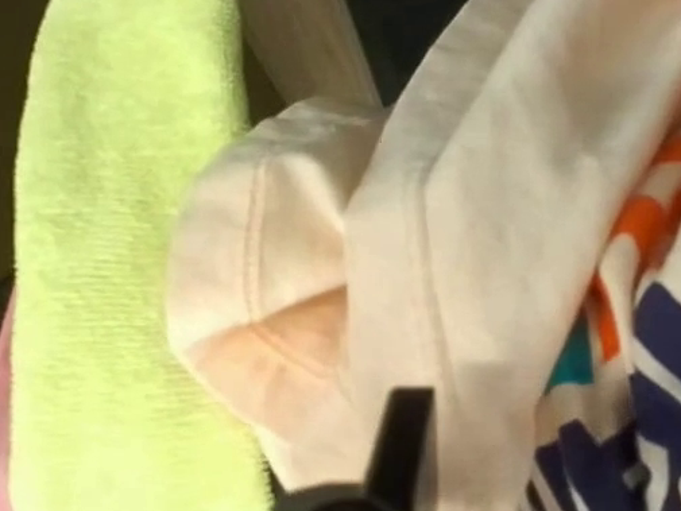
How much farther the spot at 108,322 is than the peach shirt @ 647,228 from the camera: 69 millimetres.
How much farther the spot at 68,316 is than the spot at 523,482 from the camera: 70 millimetres.
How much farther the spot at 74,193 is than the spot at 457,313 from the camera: 77 millimetres.
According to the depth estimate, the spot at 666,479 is 166 millimetres from the camera.
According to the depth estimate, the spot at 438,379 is 180 millimetres from the camera.
